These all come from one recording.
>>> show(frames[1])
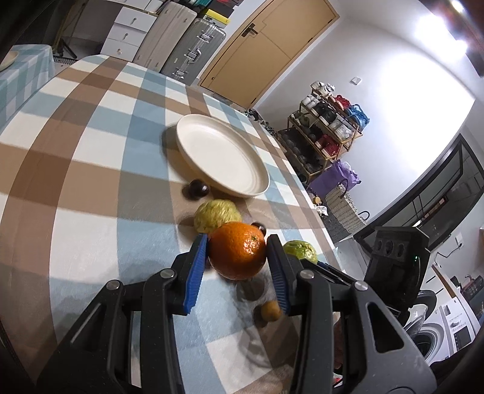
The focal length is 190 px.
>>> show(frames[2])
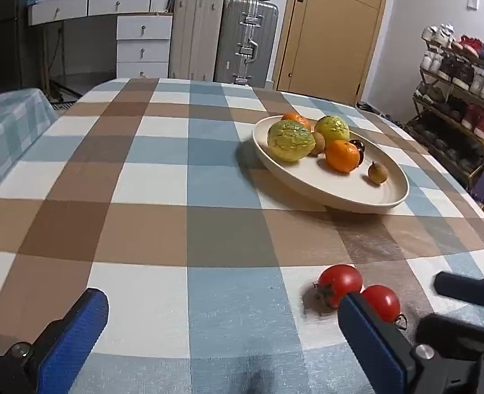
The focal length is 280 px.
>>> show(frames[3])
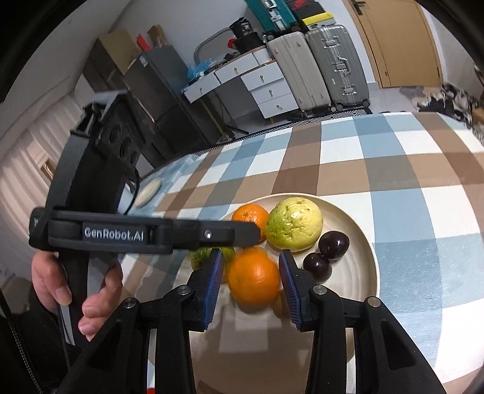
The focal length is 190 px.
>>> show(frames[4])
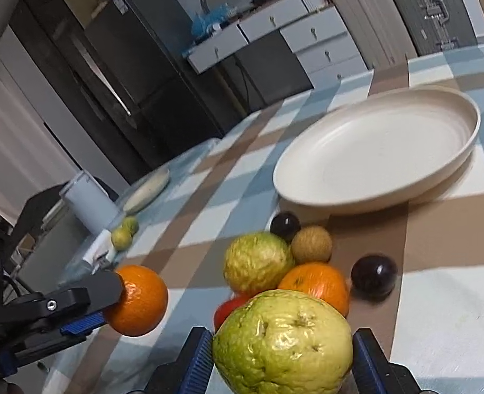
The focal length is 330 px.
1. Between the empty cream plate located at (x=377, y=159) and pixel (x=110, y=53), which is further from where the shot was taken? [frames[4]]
pixel (x=110, y=53)
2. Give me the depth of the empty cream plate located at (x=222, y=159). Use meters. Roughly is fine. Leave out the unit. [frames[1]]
0.3
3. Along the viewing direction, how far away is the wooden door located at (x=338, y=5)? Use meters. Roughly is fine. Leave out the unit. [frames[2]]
1.9
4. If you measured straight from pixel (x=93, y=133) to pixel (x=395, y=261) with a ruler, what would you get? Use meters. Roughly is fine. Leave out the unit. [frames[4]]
3.0
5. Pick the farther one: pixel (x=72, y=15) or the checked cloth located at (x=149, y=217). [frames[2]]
pixel (x=72, y=15)
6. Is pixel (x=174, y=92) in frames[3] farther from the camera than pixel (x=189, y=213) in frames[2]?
yes
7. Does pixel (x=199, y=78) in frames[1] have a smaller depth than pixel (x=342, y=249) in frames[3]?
no
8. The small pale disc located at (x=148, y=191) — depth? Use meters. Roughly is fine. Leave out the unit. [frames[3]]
0.9
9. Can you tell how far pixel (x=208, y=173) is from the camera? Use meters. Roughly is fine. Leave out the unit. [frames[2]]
0.3
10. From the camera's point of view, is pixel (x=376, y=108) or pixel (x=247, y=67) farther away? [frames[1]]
pixel (x=247, y=67)
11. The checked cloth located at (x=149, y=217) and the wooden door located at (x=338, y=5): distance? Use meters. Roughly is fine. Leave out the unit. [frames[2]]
2.6
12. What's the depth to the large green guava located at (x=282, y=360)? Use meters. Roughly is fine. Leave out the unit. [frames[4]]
0.1
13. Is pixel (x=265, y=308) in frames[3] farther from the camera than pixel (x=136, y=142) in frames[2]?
no
